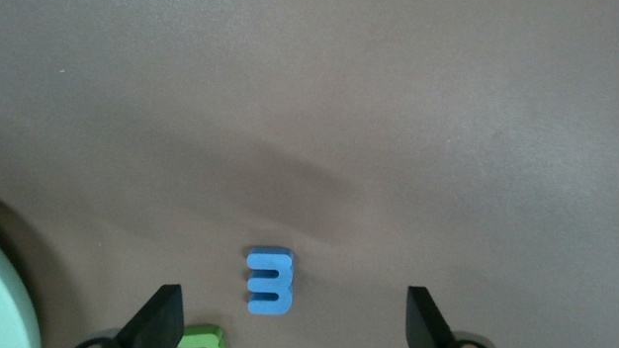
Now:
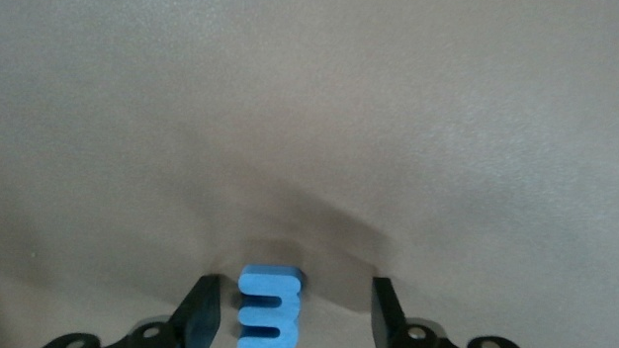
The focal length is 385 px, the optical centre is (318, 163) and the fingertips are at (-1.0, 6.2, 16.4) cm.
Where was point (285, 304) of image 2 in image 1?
[281, 275]
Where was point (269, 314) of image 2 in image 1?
[270, 283]
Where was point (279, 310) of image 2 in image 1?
[277, 280]
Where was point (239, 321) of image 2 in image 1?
[248, 289]
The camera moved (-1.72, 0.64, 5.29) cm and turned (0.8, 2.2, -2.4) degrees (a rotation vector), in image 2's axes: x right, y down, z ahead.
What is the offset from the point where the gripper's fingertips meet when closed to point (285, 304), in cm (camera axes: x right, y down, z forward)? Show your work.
In image 1: (281, 275)
Lens distortion: small
Without the rotation = (281, 275) rotated by (-0.8, -2.2, 2.4) degrees = (261, 279)
Shift in y = 279 - 304 = -25 px
Pixels from centre = 279 - 163 = 116 px
Depth = (focal length × move down - pixels from centre × move ahead) / shift = (385 × 0.64 - 116 × 5.29) / (-25) = (246.4 - 613.64) / (-25) = -367.24 / (-25) = 14.7 cm
Right of the camera = (x - centre x) × depth / focal length = (285 - 318) × 14.7 / 385 = -1.3 cm
Down from the camera = (y - centre y) × depth / focal length = (304 - 163) × 14.7 / 385 = 5.4 cm
Offset = (right, down, depth) - fingertips = (-1.3, 5.4, 14.7) - (-1.0, 6.2, 16.4) = (-0.3, -0.8, -1.7) cm
If I closed now, would that point be between the fingertips? yes
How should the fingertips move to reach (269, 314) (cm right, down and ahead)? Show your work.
In image 1: (270, 283)
Lens distortion: small
Without the rotation = (270, 283) rotated by (-0.8, -2.2, 2.4) degrees = (250, 287)
Shift in y = 287 - 314 = -27 px
Pixels from centre = 287 - 163 = 124 px
Depth = (focal length × move down - pixels from centre × move ahead) / shift = (385 × 0.64 - 124 × 5.29) / (-27) = (246.4 - 655.96) / (-27) = -409.56 / (-27) = 15.2 cm
Right of the camera = (x - centre x) × depth / focal length = (269 - 318) × 15.2 / 385 = -1.9 cm
Down from the camera = (y - centre y) × depth / focal length = (314 - 163) × 15.2 / 385 = 6.0 cm
Offset = (right, down, depth) - fingertips = (-1.9, 6.0, 15.2) - (-1.0, 6.2, 16.4) = (-0.9, -0.2, -1.2) cm
If I closed now, would that point be between the fingertips? yes
